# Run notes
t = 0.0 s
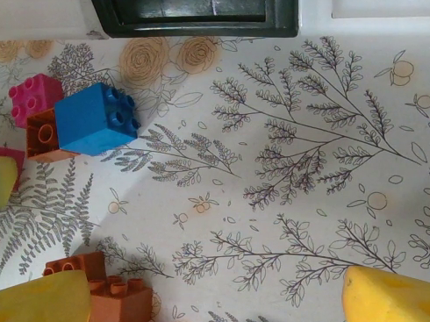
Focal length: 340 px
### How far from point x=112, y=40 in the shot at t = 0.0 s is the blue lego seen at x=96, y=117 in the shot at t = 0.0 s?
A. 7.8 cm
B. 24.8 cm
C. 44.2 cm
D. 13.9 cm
A. 7.8 cm

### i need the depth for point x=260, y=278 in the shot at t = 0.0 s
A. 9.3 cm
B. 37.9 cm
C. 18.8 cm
C. 18.8 cm

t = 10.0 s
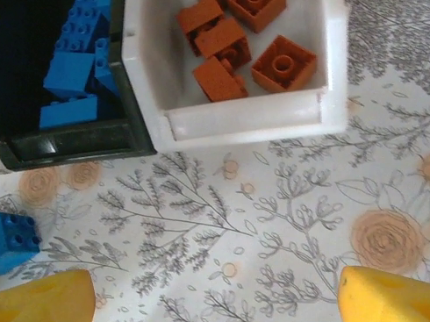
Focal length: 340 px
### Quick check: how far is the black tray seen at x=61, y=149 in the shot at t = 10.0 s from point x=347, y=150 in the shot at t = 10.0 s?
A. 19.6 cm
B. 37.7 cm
A. 19.6 cm

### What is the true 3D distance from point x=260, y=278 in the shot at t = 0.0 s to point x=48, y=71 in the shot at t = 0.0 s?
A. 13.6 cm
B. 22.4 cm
B. 22.4 cm

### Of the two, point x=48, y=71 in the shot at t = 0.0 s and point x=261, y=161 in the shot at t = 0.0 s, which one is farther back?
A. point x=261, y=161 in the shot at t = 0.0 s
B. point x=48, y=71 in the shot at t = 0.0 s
B. point x=48, y=71 in the shot at t = 0.0 s

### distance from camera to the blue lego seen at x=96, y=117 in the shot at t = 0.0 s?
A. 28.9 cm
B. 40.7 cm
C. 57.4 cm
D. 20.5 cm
D. 20.5 cm

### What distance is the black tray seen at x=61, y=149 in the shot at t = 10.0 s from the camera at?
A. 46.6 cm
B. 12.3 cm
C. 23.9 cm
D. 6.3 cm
C. 23.9 cm

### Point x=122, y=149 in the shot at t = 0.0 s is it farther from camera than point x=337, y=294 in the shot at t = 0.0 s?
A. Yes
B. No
A. Yes

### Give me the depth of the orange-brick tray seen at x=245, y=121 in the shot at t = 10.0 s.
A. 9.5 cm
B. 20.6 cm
B. 20.6 cm

